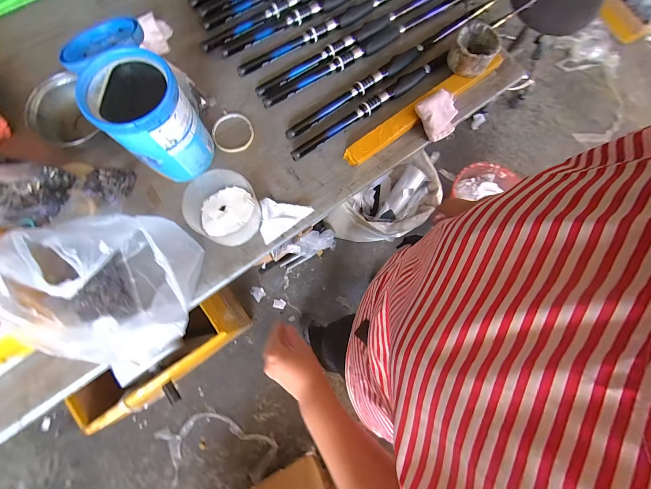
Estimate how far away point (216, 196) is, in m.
0.467
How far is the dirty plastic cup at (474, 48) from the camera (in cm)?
58.9
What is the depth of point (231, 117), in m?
0.573
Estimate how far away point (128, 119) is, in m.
0.422
